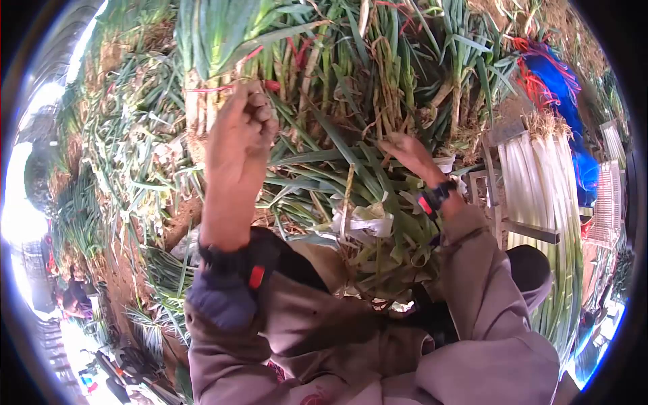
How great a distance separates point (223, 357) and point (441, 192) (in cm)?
46.5

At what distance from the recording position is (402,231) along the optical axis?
19.57 inches

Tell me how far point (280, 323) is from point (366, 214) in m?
0.329

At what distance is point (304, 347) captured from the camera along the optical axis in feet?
1.102

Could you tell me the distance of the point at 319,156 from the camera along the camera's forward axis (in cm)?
61.0

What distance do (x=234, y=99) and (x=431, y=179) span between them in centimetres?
38.2

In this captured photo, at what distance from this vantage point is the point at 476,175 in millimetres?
638

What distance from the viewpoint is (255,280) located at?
23.8 cm

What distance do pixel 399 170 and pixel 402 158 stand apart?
6.60 inches

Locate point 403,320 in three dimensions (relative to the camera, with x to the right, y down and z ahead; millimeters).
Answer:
(170, 252, 364)

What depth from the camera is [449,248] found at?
32.1 centimetres

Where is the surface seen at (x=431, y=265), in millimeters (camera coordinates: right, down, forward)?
(302, 180, 507)

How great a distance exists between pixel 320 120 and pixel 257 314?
570 mm

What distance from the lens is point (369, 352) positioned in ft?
1.003

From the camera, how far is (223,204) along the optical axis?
0.676 ft

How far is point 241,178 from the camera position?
0.696 ft

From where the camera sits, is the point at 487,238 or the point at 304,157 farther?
the point at 304,157

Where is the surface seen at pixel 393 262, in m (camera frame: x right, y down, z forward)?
(0.176, 0.153, 0.486)

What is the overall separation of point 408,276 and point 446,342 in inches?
8.70
